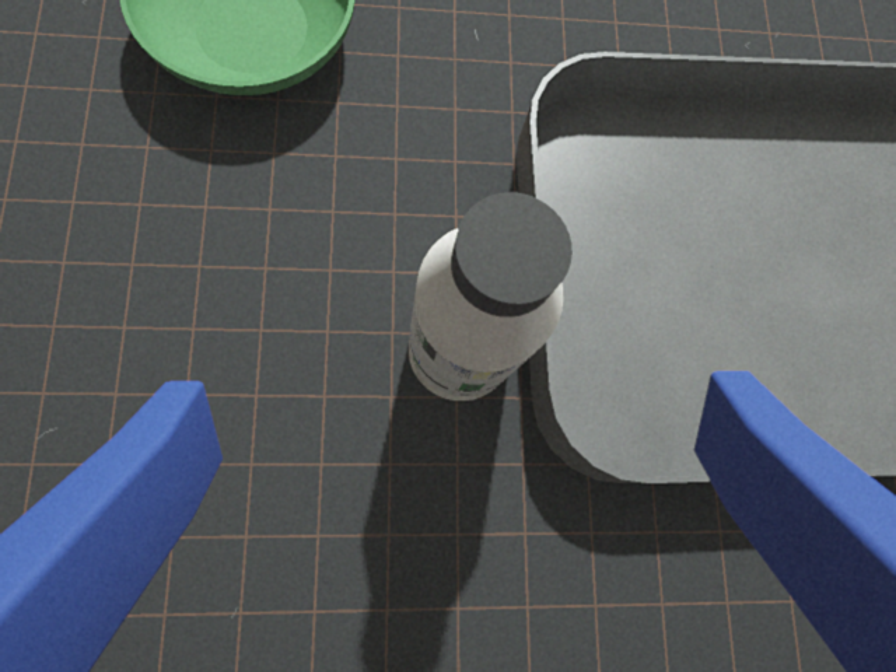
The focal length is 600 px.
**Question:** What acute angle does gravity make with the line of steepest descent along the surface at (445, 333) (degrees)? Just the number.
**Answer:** 23

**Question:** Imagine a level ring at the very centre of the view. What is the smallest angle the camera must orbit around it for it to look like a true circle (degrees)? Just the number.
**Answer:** 15

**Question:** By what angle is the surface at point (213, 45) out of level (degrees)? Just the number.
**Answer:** 0

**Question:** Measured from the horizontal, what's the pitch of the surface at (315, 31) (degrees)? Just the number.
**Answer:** 28

